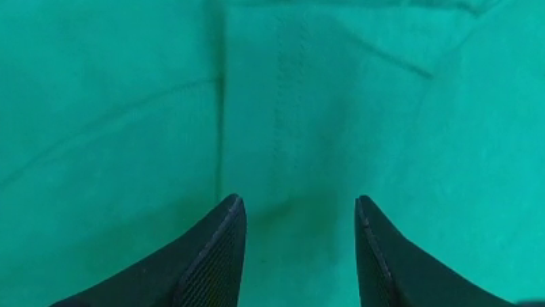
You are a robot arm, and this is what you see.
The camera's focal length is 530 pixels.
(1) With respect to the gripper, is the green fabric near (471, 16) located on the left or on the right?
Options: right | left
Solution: right
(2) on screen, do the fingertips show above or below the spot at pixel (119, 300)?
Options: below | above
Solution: above
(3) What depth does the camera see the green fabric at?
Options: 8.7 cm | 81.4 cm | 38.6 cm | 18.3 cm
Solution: 18.3 cm
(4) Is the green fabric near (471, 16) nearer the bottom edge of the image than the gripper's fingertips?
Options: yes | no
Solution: no
